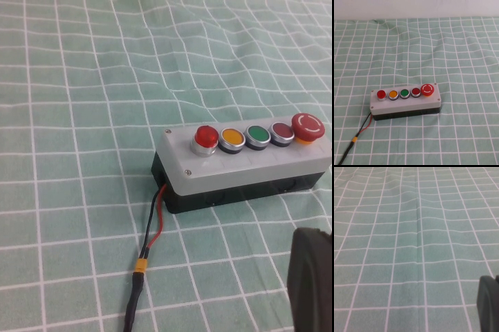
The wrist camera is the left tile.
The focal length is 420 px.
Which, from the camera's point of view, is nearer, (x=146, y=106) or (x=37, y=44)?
(x=146, y=106)

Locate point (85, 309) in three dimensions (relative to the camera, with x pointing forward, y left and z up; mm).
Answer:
(375, 71, -128)

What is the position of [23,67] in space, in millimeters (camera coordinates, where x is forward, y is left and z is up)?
(570, 192, 133)

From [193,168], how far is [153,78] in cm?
23.4

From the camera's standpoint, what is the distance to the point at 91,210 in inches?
17.44

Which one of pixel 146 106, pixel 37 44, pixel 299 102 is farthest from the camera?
pixel 299 102

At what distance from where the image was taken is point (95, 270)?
40.1 cm

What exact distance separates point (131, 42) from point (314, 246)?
60.7cm

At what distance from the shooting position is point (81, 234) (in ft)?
1.385

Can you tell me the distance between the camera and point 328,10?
89.6 cm

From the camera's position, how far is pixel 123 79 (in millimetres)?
593

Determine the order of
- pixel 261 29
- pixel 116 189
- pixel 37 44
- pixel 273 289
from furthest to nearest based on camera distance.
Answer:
pixel 261 29 > pixel 37 44 > pixel 116 189 > pixel 273 289

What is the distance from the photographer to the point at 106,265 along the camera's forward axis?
40.6cm

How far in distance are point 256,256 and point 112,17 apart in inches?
18.17

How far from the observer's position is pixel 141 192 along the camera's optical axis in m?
0.473

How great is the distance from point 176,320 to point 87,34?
455 mm

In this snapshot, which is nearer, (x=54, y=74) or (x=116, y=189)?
(x=116, y=189)

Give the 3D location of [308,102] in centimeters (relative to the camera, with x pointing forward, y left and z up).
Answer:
(65.9, -22.2, 9.9)

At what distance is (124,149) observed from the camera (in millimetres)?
510

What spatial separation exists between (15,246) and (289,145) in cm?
31.2

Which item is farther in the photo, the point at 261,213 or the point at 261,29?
the point at 261,29

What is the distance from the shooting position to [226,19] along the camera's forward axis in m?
0.776

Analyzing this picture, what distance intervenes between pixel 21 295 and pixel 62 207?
100 mm
